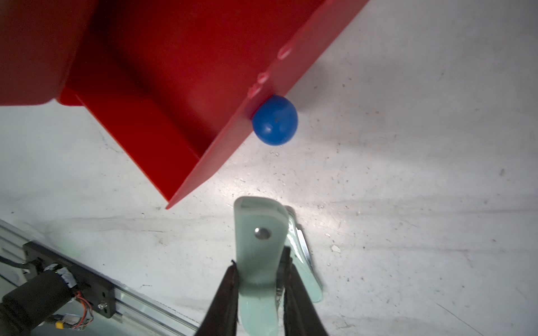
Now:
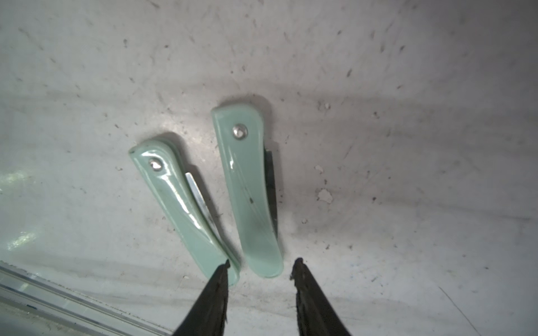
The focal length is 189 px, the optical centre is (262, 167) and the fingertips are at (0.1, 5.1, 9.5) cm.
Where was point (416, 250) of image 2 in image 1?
[406, 277]
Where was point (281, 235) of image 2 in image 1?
[318, 274]
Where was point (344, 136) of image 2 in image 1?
[335, 218]
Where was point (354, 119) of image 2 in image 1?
[337, 210]
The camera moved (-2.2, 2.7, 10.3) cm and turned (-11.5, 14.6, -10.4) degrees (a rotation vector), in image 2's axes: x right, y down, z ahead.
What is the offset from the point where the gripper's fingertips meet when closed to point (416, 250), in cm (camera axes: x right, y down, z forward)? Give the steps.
Match in image 1: (406, 277)
Lens distortion: small
With the camera's turn undone = (406, 277) rotated by (11.5, -14.6, 10.4) degrees = (319, 236)
Shift in x = 319 - 416 = -97 px
Pixels from centre = 319 - 262 = 57 px
Depth = (focal length * move right - pixels from centre * move ahead) / shift = (189 * (-2.2) - 57 * 10.3) / (-97) = (-415.8 - 587.1) / (-97) = -1002.9 / (-97) = 10.3 cm
Right of the camera: about 8.5 cm
Down from the camera: about 4.2 cm
From the fingertips = (right, down, depth) - fingertips = (8.5, 4.2, 10.3) - (0.1, 5.1, 9.5) = (8.4, -0.9, 0.8) cm
Between the fingers? no
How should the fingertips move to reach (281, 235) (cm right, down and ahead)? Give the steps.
Match in image 1: (318, 274)
Lens distortion: small, but non-square pixels can throw off triangulation
Depth by eye: about 11.2 cm
Right of the camera: about 1.2 cm
Down from the camera: about 3.7 cm
From the fingertips = (right, down, depth) - fingertips = (1.2, 3.7, 11.2) - (0.1, 5.1, 9.5) = (1.1, -1.4, 1.7) cm
Between the fingers? no
